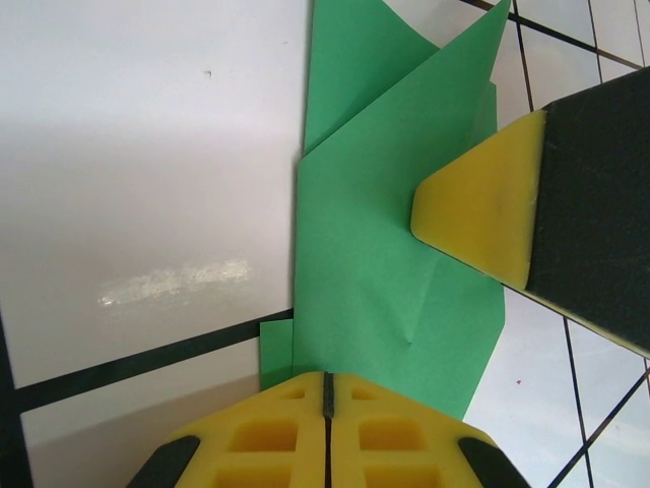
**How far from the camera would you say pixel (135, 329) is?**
I'd estimate 7.5 cm.

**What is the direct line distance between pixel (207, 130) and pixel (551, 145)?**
Best guess: 7.0 cm.

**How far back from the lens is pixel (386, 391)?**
8.0 cm from the camera.

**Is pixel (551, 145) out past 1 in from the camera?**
Yes

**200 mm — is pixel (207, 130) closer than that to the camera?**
Yes

